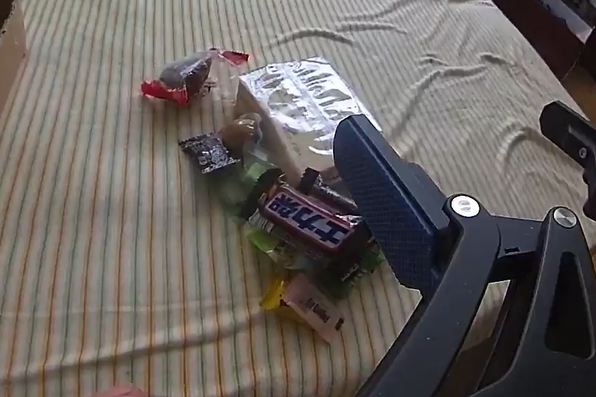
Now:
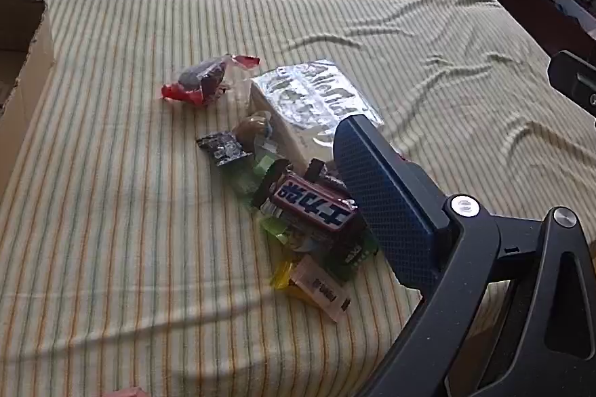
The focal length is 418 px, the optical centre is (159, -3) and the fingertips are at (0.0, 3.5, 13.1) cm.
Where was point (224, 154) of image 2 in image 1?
[210, 160]
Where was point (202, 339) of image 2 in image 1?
[186, 364]
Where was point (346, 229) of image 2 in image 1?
[343, 248]
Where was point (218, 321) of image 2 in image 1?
[204, 344]
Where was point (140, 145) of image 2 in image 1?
[118, 149]
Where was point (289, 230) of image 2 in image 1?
[280, 246]
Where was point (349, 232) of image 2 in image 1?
[347, 252]
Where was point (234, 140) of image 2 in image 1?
[220, 144]
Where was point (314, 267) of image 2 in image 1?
[308, 285]
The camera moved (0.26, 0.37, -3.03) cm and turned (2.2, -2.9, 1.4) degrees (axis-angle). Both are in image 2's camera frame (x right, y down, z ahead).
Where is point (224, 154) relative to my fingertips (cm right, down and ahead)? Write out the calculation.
Same point in image 1: (210, 160)
Lens distortion: small
With the camera's turn undone = (210, 160) rotated by (-2.2, 2.9, -1.4) degrees = (237, 179)
Parallax in y = 179 − 154 = 25 px
Pixels from centre = 179 − (-3) = 182 px
Depth = (focal length × move down − pixels from centre × move ahead) / parallax = (418 × 0.37 − 182 × (-3.03)) / 25 = (154.66 − (-551.46)) / 25 = 706.12 / 25 = 28.2 cm
Right of the camera ≈ 4.7 cm
Down from the camera ≈ 11.2 cm
Offset = (right, down, depth) − fingertips = (4.7, 11.2, 28.2) − (0.0, 3.5, 13.1) = (4.7, 7.7, 15.1) cm
Between the fingers? no
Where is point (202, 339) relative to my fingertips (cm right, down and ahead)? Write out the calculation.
Same point in image 1: (186, 364)
Lens distortion: too large to triangulate
Depth ≈ 17.9 cm
Right of the camera ≈ 2.5 cm
Down from the camera ≈ 19.6 cm
Offset = (right, down, depth) − fingertips = (2.5, 19.6, 17.9) − (0.0, 3.5, 13.1) = (2.5, 16.1, 4.8) cm
Between the fingers? no
